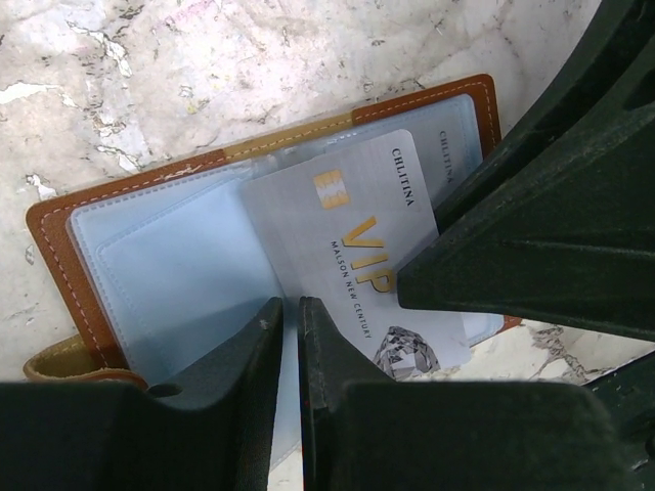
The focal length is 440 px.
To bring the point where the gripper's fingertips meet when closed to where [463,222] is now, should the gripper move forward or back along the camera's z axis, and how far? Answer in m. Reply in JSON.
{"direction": "back", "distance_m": 0.024}

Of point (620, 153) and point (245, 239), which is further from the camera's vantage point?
point (245, 239)

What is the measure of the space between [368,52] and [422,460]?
0.144m

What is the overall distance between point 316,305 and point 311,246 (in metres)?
0.022

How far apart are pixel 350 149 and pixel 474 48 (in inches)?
2.67

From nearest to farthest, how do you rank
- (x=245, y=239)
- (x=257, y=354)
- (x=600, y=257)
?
1. (x=257, y=354)
2. (x=600, y=257)
3. (x=245, y=239)

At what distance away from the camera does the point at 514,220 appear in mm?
118

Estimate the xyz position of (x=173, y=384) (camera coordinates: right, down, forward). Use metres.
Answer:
(-0.027, 0.024, 0.075)

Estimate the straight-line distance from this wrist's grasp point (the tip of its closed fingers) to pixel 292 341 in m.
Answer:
0.014

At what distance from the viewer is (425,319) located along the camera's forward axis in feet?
0.531

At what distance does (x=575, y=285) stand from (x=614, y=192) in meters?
0.029

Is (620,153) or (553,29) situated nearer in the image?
(620,153)

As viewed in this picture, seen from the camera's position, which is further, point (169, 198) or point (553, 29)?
point (553, 29)

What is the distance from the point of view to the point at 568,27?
0.592 ft

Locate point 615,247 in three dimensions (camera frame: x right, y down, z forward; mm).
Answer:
(70, 0, 110)

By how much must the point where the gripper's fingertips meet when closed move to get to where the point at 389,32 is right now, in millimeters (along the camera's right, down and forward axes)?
(33, -93, 3)

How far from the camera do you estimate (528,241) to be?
0.119m

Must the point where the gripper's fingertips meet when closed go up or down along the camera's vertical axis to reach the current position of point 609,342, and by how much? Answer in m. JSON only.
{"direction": "down", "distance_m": 0.029}

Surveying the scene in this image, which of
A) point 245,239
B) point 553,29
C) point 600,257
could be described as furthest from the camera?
point 553,29

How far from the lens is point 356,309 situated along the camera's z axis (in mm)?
154

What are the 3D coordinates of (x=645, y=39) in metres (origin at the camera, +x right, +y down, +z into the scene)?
(0.076, -0.049, 0.108)

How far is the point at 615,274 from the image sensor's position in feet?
0.394

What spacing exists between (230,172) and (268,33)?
4.5 cm

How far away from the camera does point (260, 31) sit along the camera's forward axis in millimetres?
136

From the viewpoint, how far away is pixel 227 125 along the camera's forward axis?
13.7cm

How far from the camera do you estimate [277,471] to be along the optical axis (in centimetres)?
16.9

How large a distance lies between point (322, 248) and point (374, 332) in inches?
1.47
